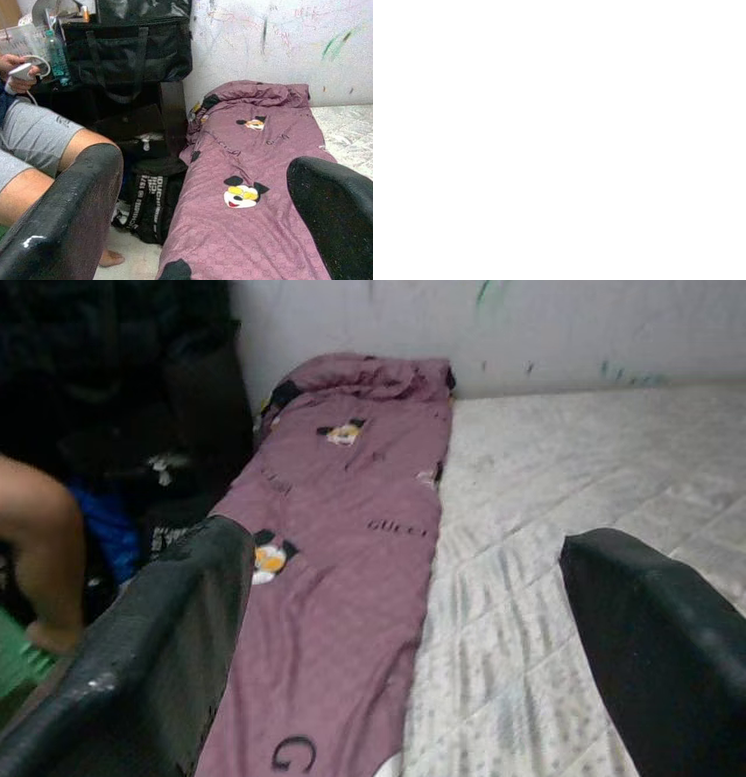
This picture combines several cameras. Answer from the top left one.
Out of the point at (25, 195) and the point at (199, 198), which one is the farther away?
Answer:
point at (199, 198)
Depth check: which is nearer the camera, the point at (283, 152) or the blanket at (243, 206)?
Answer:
blanket at (243, 206)
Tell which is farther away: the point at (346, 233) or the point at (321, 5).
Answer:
point at (321, 5)
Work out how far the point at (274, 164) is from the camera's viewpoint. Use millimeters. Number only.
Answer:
834
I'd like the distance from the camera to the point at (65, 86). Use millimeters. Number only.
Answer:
1122
